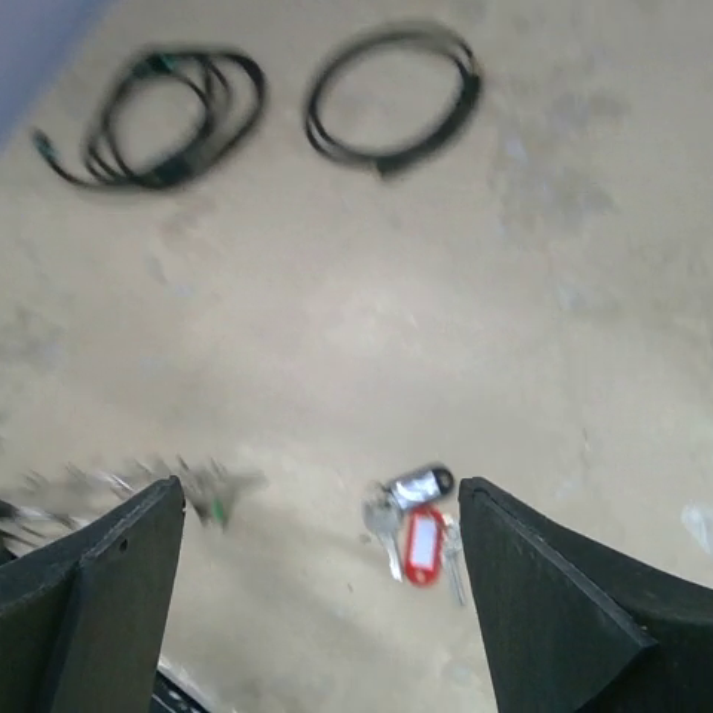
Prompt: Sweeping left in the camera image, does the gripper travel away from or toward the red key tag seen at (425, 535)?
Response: away from

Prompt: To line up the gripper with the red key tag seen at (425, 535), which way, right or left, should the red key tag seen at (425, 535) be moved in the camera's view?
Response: left

